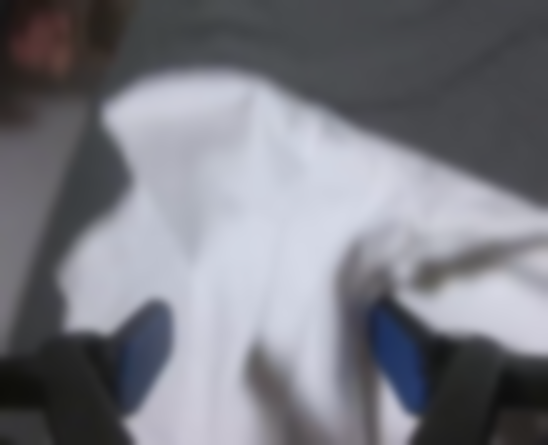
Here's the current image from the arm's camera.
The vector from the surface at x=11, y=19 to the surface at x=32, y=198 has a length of 0.5 m.
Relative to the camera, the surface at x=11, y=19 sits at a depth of 1.2 m.
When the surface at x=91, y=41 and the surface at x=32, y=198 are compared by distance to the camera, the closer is the surface at x=32, y=198.
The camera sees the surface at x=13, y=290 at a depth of 1.1 m.
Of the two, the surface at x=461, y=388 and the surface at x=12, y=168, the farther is the surface at x=12, y=168.
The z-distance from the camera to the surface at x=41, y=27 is 1.3 m.
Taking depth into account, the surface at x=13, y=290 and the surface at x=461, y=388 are 1.2 m apart.
